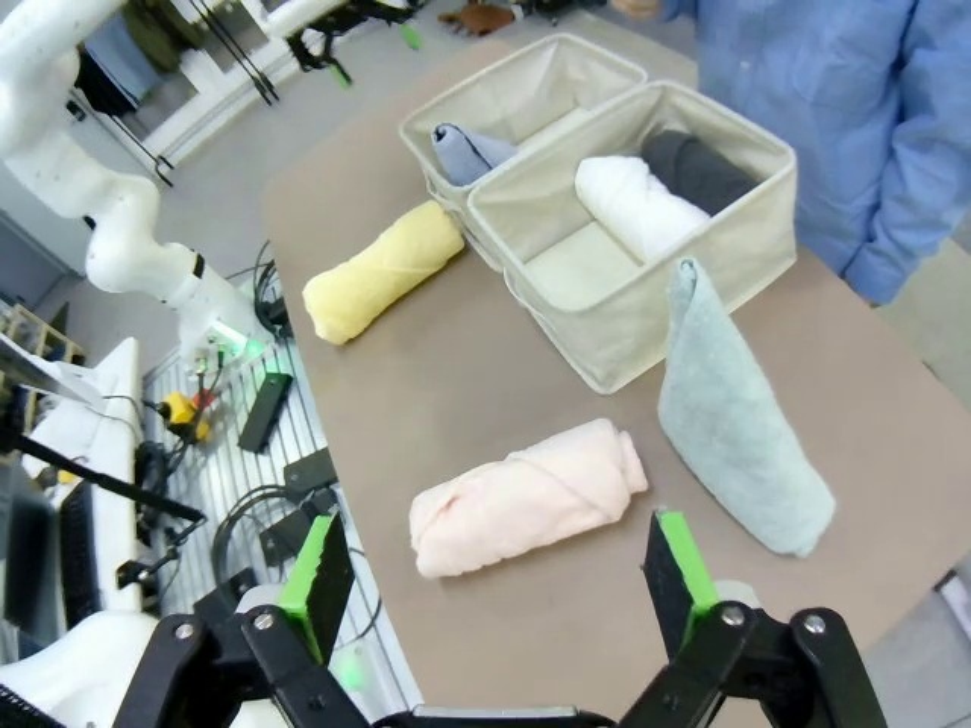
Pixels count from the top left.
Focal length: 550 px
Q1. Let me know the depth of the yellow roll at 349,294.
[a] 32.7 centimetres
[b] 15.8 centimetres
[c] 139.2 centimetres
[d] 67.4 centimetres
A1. [d]

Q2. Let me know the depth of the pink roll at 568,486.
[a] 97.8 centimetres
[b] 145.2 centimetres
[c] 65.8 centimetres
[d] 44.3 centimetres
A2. [d]

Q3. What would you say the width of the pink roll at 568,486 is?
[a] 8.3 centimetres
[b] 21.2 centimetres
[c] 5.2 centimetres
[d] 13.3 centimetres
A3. [a]

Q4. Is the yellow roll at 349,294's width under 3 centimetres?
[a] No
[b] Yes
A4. [a]

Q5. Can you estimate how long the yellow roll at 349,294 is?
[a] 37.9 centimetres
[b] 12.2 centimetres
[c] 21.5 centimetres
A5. [c]

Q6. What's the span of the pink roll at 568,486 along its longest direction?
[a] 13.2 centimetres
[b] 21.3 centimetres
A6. [b]

